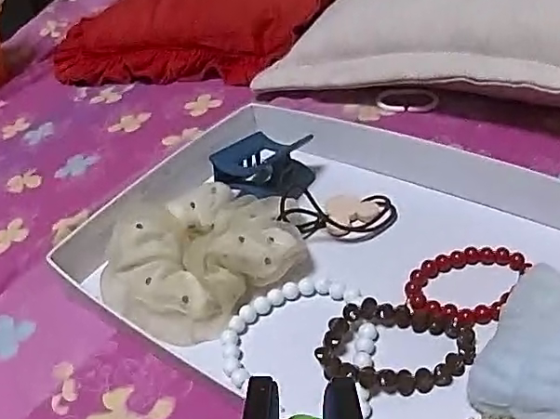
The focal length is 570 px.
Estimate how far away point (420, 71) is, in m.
0.426
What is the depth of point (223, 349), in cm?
30.0
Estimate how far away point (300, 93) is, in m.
0.506
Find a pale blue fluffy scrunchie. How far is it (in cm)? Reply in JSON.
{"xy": [535, 347], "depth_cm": 23.0}
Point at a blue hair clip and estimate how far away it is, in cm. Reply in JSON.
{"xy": [259, 163], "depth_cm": 39.6}
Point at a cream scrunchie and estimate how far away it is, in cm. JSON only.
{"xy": [204, 274], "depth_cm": 30.7}
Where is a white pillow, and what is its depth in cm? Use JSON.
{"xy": [514, 37], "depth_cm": 38.8}
